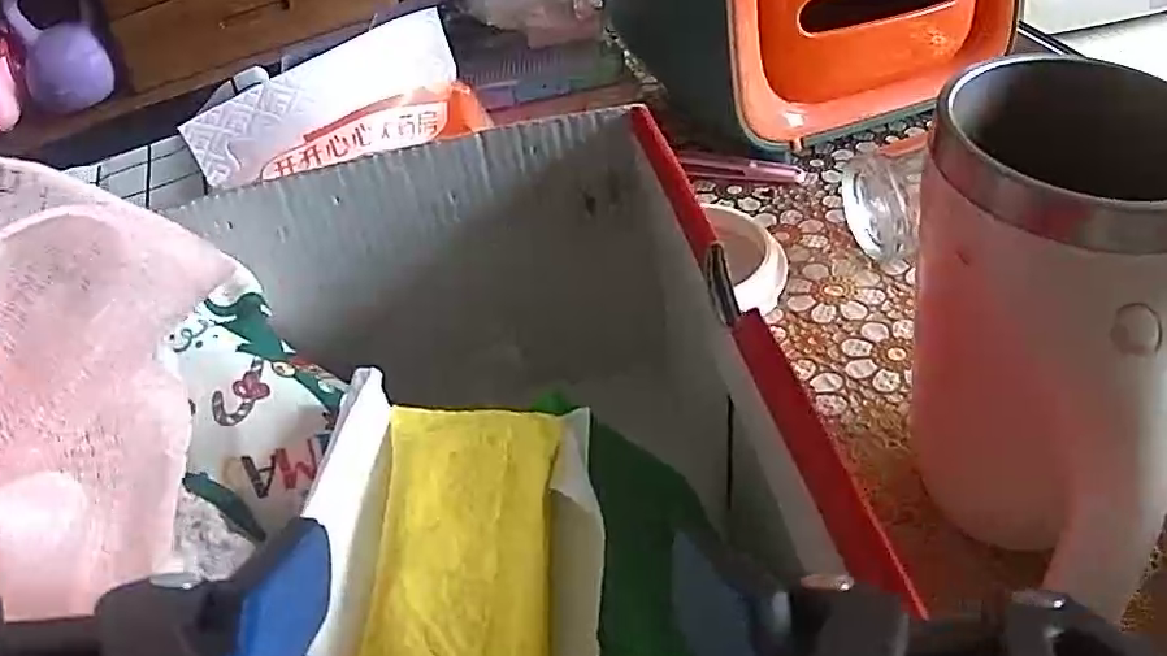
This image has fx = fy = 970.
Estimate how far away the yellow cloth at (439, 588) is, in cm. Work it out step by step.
Actual size ≈ 3.9 cm
Edges: (370, 586), (551, 593)
Size in pixels = √((551 − 370)² + (593 − 586)²) = 181 px
Depth = focal length × actual size / size in pixels = 970 × 3.9 / 181 = 20.9 cm
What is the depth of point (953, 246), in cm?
22.4
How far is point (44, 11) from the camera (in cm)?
153.2
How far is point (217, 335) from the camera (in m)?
0.252
